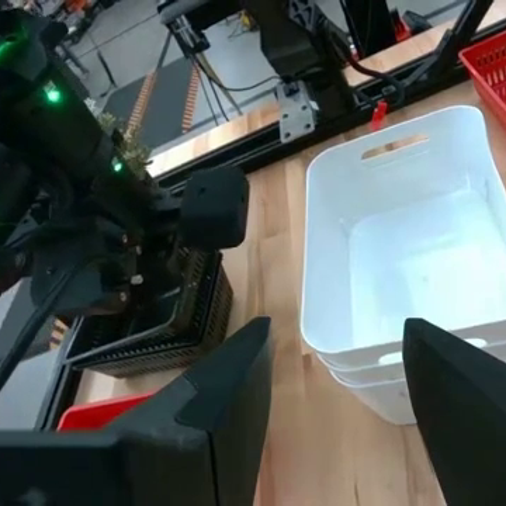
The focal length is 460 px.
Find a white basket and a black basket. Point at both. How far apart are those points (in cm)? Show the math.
White basket: at (420, 252), depth ≈ 40.5 cm
Black basket: at (160, 349), depth ≈ 41.9 cm
Difference across the image ≈ 25.2 cm
Depth difference = 41.9 − 40.5 = 1.4 cm
Straight-line distance = √(difference across the image² + depth difference²) = √(25.2² + 1.4²) = 25.2 cm
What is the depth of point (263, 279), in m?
0.500
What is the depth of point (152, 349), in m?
0.420
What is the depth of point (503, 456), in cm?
6.4
